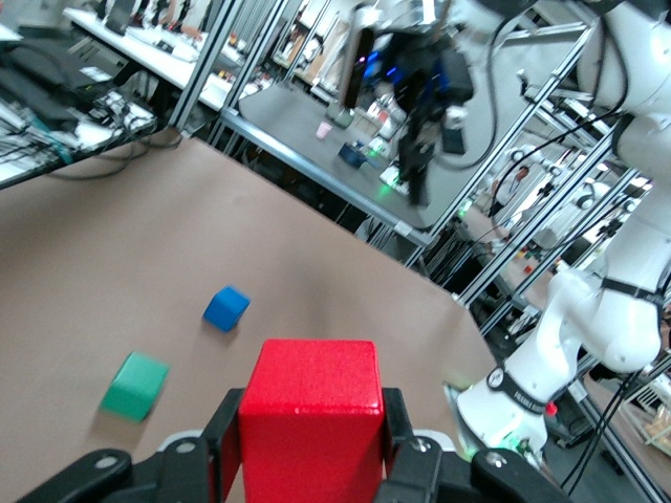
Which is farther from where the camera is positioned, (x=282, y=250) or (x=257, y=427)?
(x=282, y=250)

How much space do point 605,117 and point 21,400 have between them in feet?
2.805

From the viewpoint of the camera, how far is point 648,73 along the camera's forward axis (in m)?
0.527

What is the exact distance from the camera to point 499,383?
2.821 ft

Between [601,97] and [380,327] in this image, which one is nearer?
[601,97]

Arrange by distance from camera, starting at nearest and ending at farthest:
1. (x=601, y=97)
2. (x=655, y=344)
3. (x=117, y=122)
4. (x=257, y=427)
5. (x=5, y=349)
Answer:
(x=257, y=427) → (x=5, y=349) → (x=601, y=97) → (x=655, y=344) → (x=117, y=122)

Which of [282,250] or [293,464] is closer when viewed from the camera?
[293,464]

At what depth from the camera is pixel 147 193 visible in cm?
86.7

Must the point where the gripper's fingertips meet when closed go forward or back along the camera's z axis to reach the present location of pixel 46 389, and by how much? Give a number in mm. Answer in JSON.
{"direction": "forward", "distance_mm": 269}

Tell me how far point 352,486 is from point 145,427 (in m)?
0.416

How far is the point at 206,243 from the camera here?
84.5cm

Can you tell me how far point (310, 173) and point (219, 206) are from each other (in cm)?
92.4

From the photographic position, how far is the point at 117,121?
1038 mm

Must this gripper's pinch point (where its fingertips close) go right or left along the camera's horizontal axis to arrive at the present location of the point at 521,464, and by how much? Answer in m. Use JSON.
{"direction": "right", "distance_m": 0.058}

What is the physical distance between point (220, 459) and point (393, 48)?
52.8cm

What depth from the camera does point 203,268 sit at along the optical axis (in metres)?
0.772

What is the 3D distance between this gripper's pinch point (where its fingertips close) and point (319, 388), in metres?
0.029

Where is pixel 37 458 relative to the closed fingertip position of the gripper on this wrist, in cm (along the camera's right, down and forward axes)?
(-27.4, 12.9, 21.6)

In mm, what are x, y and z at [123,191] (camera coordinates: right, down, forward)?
(-437, -131, 818)

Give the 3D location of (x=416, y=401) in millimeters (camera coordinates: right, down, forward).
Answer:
(160, 299, 831)

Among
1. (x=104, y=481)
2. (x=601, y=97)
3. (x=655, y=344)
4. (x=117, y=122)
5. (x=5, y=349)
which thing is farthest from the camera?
(x=117, y=122)

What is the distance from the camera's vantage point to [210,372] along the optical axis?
583 mm

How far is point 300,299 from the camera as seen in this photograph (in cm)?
88.8

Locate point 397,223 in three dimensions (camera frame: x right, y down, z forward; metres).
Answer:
(0.300, -0.164, 2.069)

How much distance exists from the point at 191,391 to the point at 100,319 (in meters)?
0.157

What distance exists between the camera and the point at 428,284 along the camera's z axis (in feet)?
4.890

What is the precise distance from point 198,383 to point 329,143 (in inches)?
83.90
